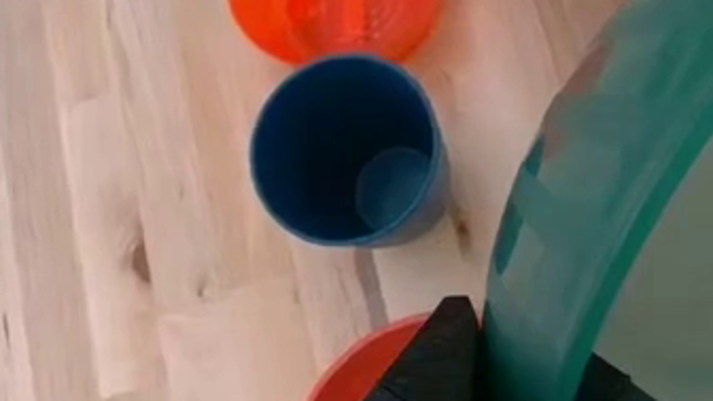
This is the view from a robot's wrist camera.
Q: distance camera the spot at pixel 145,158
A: around 42.3 cm
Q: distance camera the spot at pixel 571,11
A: around 36.1 cm
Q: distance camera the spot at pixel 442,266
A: around 35.9 cm
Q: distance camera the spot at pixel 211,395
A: around 38.5 cm
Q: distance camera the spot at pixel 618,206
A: around 6.4 cm
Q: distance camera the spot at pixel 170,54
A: around 43.1 cm
